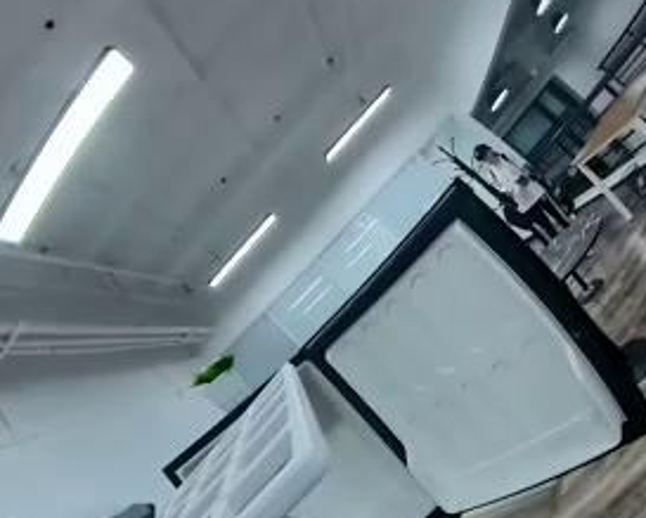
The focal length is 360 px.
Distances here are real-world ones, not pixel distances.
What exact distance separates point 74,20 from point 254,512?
2812 millimetres

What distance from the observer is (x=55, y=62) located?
186.2cm

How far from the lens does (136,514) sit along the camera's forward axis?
0.071m

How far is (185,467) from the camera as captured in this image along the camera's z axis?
615mm

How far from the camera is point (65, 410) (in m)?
2.266

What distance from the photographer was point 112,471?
2.200 metres

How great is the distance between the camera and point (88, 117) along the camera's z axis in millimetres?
1548

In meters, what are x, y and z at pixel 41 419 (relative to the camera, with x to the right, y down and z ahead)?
(-2.152, 1.205, 1.997)

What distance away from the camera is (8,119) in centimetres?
177.2

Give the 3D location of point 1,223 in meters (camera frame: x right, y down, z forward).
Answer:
(-1.646, -0.282, 1.414)

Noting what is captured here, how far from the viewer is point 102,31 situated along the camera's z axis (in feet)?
6.633

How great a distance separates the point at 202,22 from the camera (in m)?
2.655

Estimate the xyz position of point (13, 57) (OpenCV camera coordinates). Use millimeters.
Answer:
(-1740, -1377, 1592)
